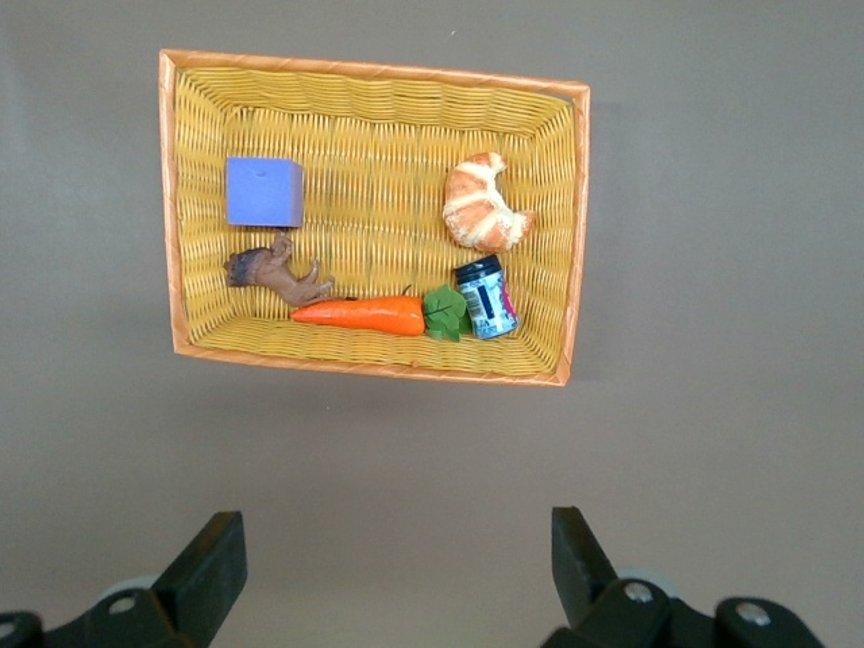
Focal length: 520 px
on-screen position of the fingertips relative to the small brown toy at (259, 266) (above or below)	below
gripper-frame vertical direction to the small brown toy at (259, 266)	up
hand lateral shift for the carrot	2.4 centimetres left
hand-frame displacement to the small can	6.0 centimetres right; 6.1 centimetres up; 36.2 centimetres forward
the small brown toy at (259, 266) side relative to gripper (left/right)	left
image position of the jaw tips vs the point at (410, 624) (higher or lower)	higher
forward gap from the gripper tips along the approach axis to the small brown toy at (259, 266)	38.1 centimetres
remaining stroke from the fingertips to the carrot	37.6 centimetres
